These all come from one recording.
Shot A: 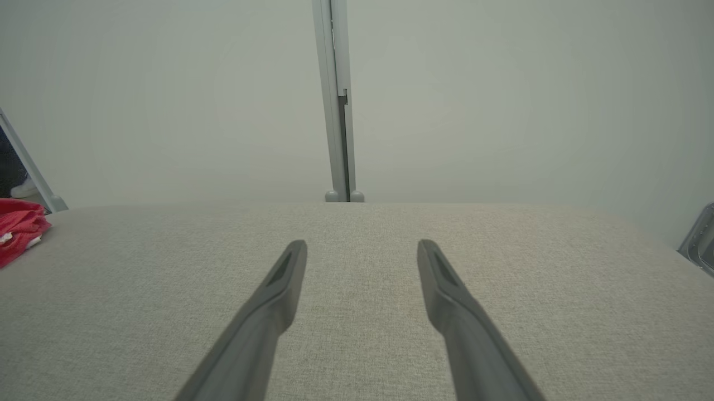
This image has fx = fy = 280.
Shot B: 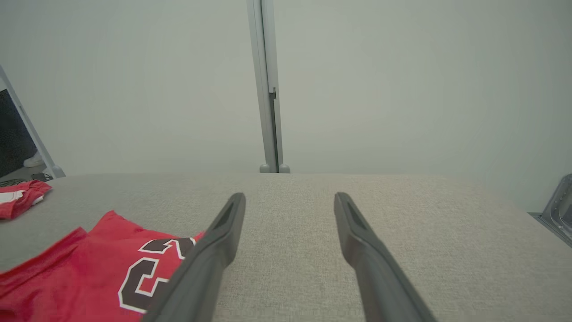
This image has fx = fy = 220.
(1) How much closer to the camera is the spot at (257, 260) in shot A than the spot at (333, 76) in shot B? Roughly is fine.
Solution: 336 mm.
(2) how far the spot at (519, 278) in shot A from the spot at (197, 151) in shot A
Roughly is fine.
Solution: 834 mm.
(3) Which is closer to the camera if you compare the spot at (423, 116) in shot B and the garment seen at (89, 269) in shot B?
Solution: The garment seen at (89, 269) in shot B.
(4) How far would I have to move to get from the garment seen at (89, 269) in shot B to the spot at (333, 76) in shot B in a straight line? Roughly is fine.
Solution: 681 mm.
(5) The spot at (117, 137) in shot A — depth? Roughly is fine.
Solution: 773 mm.
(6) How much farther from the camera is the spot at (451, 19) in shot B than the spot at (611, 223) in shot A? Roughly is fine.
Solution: 169 mm.
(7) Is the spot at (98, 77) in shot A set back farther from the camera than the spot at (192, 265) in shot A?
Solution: Yep.
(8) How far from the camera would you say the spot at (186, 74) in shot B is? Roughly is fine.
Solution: 708 mm.
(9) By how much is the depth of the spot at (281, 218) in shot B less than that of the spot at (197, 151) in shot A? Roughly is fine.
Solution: 447 mm.
